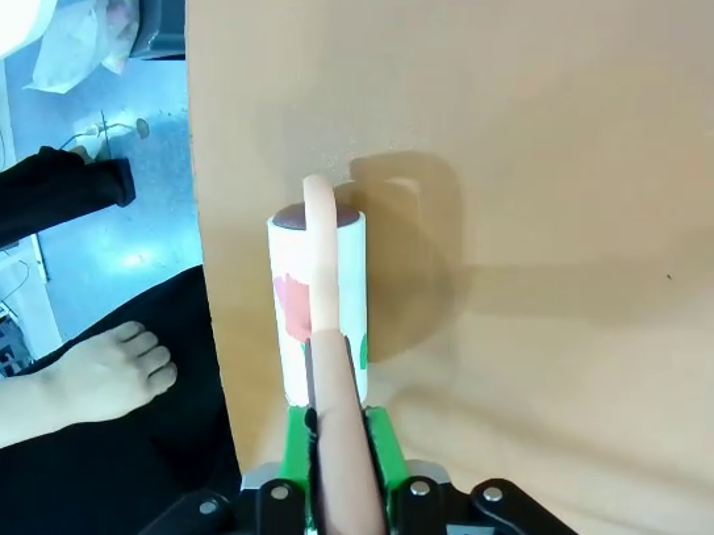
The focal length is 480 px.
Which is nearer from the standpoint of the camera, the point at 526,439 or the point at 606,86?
the point at 606,86

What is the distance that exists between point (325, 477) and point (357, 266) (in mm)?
100

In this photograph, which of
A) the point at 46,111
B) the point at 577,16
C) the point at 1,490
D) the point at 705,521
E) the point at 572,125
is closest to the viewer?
the point at 577,16

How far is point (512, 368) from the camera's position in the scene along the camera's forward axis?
0.763 ft

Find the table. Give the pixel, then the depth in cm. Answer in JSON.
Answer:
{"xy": [541, 232], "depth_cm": 19.6}

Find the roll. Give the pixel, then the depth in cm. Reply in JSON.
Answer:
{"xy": [289, 259], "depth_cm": 19.3}

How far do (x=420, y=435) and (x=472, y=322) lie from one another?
0.10 m

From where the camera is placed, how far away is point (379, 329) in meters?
0.27

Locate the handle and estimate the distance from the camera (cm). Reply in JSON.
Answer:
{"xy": [341, 484], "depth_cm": 10.9}

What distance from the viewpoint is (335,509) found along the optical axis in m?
0.10

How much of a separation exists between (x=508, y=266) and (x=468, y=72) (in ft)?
0.29

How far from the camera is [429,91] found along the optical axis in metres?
0.20

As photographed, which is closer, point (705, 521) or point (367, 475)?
point (367, 475)

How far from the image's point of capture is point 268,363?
343mm

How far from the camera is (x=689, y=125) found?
0.14 m

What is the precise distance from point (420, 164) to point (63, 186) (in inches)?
55.66

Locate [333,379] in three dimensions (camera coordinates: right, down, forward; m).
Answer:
(-0.008, 0.035, 0.148)

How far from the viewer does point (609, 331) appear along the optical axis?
0.20 metres

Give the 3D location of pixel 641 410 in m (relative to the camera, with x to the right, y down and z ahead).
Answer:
(0.140, 0.069, 0.199)

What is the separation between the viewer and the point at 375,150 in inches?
8.85
